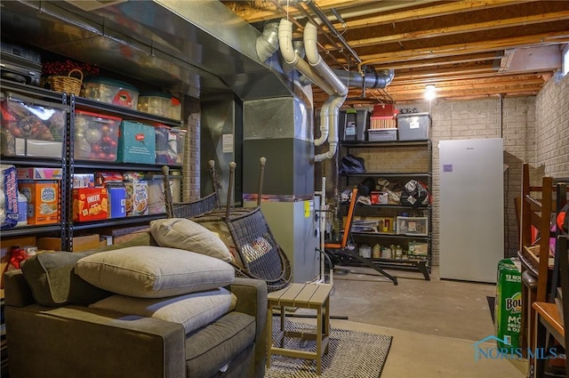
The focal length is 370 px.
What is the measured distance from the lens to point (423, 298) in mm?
4133

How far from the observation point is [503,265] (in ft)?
9.50

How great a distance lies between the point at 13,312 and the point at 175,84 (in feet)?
8.19

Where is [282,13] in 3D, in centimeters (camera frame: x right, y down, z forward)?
(-2, -132, 281)

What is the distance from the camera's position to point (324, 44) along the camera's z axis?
364cm

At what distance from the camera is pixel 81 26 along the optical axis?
2250 millimetres

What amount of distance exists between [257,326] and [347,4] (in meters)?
2.20

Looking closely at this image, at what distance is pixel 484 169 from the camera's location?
485cm

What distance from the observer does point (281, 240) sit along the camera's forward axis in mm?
3818

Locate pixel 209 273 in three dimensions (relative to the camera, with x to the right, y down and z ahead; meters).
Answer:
(-0.38, 0.43, 1.90)

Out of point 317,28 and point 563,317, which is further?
point 317,28

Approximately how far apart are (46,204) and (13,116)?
59 cm

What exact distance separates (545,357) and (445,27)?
256 cm

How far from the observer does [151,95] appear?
349 cm

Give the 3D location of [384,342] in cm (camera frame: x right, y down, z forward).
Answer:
(76, 117, 282)

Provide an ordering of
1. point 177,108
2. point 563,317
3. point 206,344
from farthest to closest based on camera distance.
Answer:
point 177,108, point 206,344, point 563,317

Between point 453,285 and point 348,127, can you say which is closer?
point 453,285

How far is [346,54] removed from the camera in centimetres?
384

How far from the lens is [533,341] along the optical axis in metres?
2.09

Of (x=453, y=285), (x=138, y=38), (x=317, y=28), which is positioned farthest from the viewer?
(x=453, y=285)

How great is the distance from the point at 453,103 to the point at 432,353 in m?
4.21

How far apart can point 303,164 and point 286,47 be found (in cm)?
147
